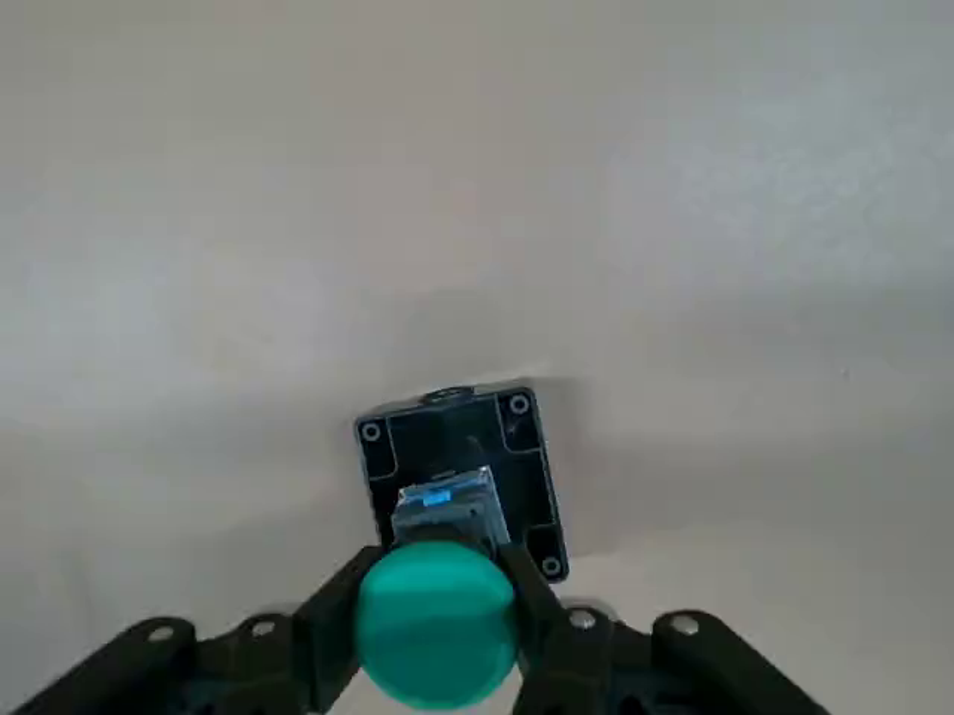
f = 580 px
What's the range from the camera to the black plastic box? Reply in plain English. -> The distance from the camera to the black plastic box comes out to 8.9 inches.
